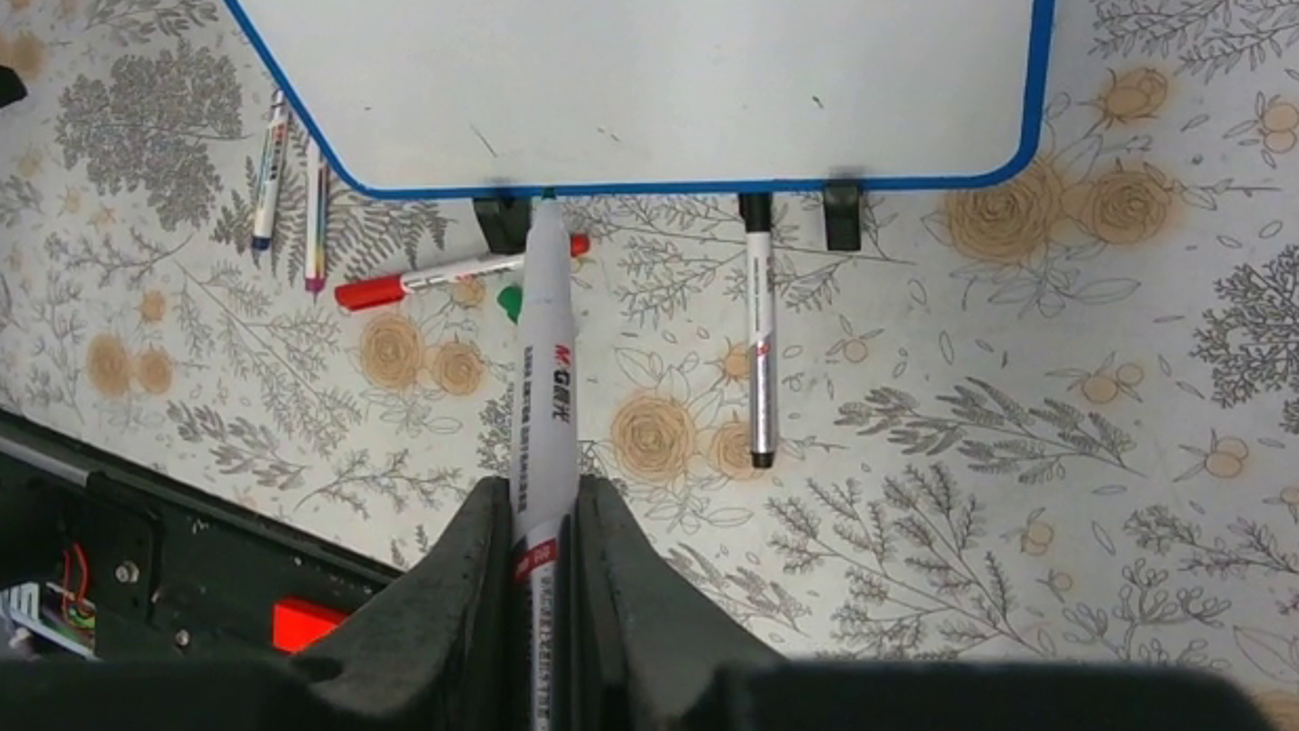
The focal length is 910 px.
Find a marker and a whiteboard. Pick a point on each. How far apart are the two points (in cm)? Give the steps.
Marker: pixel (754, 203), depth ≈ 37.9 cm
Whiteboard: pixel (575, 30), depth ≈ 33.9 cm
Difference in the image plane ≈ 9.5 cm
Depth difference = 37.9 - 33.9 = 4.0 cm
Straight-line distance = √(difference in the image plane² + depth difference²) = √(9.5² + 4.0²) = 10.3 cm
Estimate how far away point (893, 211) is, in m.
0.364
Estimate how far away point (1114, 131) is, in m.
0.329
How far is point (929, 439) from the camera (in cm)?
36.8
